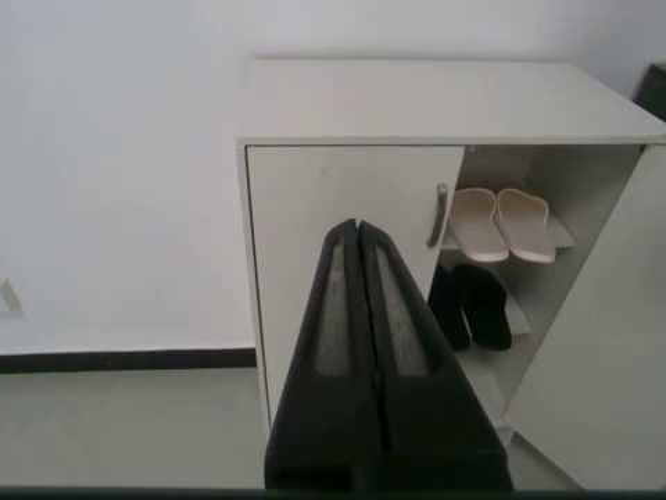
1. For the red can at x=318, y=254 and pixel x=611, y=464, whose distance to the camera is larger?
can't see any red can
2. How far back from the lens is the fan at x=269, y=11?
not in frame
